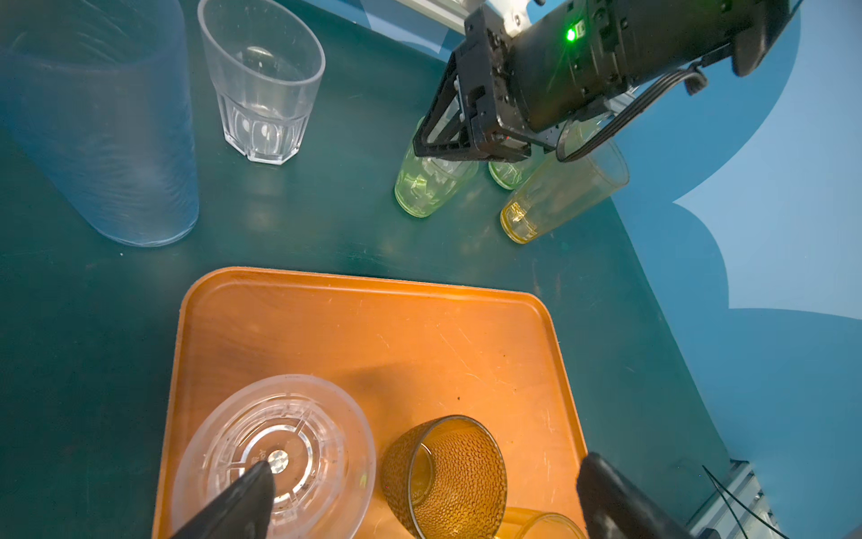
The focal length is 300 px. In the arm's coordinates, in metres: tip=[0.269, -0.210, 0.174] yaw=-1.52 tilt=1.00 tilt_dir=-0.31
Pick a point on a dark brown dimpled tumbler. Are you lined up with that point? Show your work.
Dark brown dimpled tumbler: pixel (441, 468)
Going straight down, the gripper lands at: (319, 462)
Error right in the picture ≈ 0.096 m
Error up in the picture ≈ -0.006 m
Picture right, in the arm's axes = (cos(yaw), sin(yaw)) = (cos(-1.52), sin(-1.52)) = (0.051, -0.999)
Picture up, in the arm's axes = (-sin(yaw), cos(yaw)) = (0.999, 0.051)
Move = error right × picture right + error up × picture up = 0.096 × (0.051, -0.999) + (-0.006) × (0.999, 0.051) = (-0.001, -0.096) m
New position = tip + move = (0.269, -0.210) + (-0.001, -0.096) = (0.268, -0.306) m
Length of the move = √((-0.001)² + (-0.096)²) = 0.096 m
Lined up (within 0.02 m)? 0.096 ≥ 0.02, so no
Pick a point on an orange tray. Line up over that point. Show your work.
Orange tray: pixel (429, 351)
Going straight down, the gripper lands at: (319, 462)
Error right in the picture ≈ 0.093 m
Error up in the picture ≈ 0.087 m
Picture right, in the arm's axes = (cos(yaw), sin(yaw)) = (cos(-1.52), sin(-1.52)) = (0.051, -0.999)
Picture up, in the arm's axes = (-sin(yaw), cos(yaw)) = (0.999, 0.051)
Move = error right × picture right + error up × picture up = 0.093 × (0.051, -0.999) + 0.087 × (0.999, 0.051) = (0.092, -0.088) m
New position = tip + move = (0.269, -0.210) + (0.092, -0.088) = (0.361, -0.298) m
Length of the move = √(0.092² + (-0.088)²) = 0.127 m
Lined up to begin with (within 0.02 m)? 0.127 ≥ 0.02, so no
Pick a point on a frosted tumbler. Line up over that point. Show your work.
Frosted tumbler: pixel (261, 47)
Going straight down, the gripper lands at: (319, 462)
Error right in the picture ≈ -0.098 m
Error up in the picture ≈ 0.297 m
Picture right, in the arm's axes = (cos(yaw), sin(yaw)) = (cos(-1.52), sin(-1.52)) = (0.051, -0.999)
Picture up, in the arm's axes = (-sin(yaw), cos(yaw)) = (0.999, 0.051)
Move = error right × picture right + error up × picture up = -0.098 × (0.051, -0.999) + 0.297 × (0.999, 0.051) = (0.292, 0.113) m
New position = tip + move = (0.269, -0.210) + (0.292, 0.113) = (0.561, -0.097) m
Length of the move = √(0.292² + 0.113²) = 0.313 m
Lined up to begin with (within 0.02 m)? 0.313 ≥ 0.02, so no
